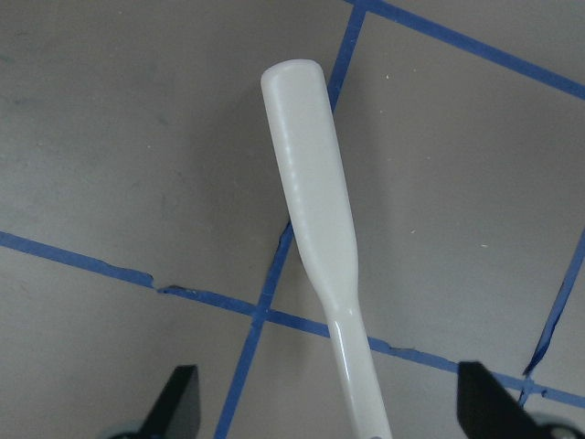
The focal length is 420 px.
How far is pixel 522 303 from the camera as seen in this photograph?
346 millimetres

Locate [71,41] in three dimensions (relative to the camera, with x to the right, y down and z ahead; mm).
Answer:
(-152, -118, 283)

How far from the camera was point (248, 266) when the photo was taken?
0.319 meters

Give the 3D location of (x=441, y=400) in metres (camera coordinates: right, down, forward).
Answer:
(0.119, 0.153, 0.352)

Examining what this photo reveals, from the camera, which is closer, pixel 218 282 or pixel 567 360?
pixel 218 282

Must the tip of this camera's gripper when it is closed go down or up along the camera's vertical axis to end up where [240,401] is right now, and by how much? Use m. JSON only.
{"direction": "down", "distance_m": 0.086}

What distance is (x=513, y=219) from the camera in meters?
0.334

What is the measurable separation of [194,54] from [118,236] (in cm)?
14.0

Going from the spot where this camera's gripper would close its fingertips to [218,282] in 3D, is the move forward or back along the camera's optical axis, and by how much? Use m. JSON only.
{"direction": "forward", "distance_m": 0.159}

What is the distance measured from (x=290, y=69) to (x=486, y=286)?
0.757 feet

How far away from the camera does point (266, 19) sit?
11.55 inches

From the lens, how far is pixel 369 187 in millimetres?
319

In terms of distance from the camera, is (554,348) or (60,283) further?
(554,348)

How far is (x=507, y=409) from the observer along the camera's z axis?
4.48 inches

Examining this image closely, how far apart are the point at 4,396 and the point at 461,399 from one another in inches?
13.20

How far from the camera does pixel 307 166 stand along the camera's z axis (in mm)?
262

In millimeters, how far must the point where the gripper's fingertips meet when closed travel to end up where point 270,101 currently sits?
163

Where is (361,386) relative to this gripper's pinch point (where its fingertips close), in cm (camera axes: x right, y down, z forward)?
(3.4, 5.9, 13.7)

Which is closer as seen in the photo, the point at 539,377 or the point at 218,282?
the point at 218,282

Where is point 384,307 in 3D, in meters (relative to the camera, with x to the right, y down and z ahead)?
(0.068, 0.072, 0.335)

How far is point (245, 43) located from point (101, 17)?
9.7 centimetres

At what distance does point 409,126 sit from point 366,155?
38mm

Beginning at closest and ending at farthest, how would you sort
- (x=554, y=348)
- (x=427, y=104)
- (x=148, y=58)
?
(x=148, y=58), (x=427, y=104), (x=554, y=348)

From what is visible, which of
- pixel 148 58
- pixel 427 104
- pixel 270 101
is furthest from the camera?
pixel 427 104

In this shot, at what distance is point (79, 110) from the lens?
291 millimetres

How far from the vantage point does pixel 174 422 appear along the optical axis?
11.4 cm

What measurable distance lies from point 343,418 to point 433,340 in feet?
0.321
